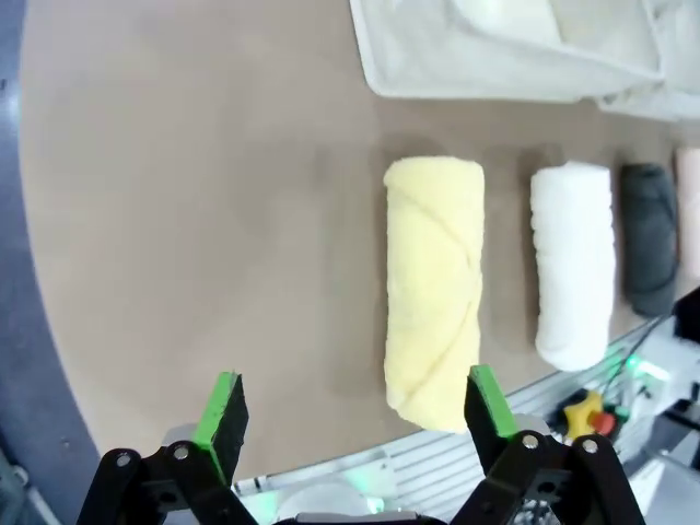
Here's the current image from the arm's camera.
A grasp on the yellow towel requires a jaw opening of about 2.9 in.
